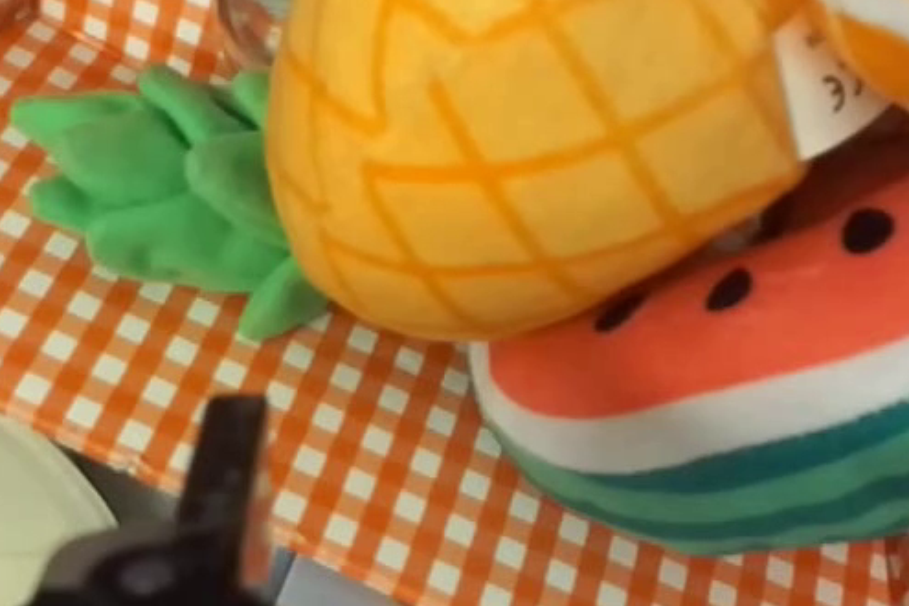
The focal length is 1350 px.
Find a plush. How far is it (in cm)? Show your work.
Pixel: (524, 103)
Opposite edges: (278, 55), (772, 50)
Size in the image = √((772 - 278)² + (55 - 50)²) = 494 px
Physical size ≈ 7.0 cm
Depth = focal length · physical size / size in the image = 1350 · 7.0 / 494 = 19.1 cm
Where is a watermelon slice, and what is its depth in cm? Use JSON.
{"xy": [761, 412], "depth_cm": 19.5}
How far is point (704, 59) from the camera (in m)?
0.178
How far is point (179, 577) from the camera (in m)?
0.116
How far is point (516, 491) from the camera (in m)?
0.265
